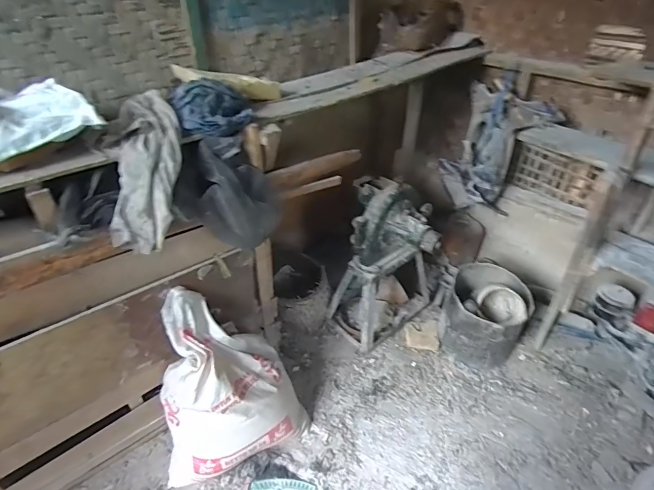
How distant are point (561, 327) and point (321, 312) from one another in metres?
1.132

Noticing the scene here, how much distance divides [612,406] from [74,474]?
1.978 metres

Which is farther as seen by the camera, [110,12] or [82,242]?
[110,12]

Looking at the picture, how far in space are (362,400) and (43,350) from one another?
1144mm

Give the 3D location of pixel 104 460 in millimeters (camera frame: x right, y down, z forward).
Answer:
(-751, 724, 1326)

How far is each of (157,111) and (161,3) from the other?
1.274 feet

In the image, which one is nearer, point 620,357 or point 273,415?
point 273,415

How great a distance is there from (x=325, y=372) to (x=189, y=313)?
73.9 cm

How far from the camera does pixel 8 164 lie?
86.8cm

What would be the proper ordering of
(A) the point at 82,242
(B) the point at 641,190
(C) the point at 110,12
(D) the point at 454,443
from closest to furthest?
1. (A) the point at 82,242
2. (C) the point at 110,12
3. (D) the point at 454,443
4. (B) the point at 641,190

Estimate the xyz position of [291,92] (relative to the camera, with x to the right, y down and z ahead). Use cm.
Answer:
(-13.0, -54.8, 142.6)

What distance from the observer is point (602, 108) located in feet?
5.504

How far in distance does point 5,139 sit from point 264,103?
0.755 m

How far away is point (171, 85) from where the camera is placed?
133.9cm

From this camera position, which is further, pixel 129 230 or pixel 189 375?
pixel 189 375

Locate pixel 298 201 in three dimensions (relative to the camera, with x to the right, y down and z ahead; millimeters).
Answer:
(-145, -217, 1988)

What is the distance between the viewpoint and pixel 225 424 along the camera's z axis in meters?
1.270

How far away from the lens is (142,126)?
103.6cm

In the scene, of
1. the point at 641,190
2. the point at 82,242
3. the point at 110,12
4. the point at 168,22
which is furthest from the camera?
the point at 641,190

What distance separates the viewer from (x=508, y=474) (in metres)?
1.425

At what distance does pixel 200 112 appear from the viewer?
44.09 inches

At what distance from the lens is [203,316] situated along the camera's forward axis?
1.265 metres

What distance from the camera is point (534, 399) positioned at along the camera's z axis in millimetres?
1689
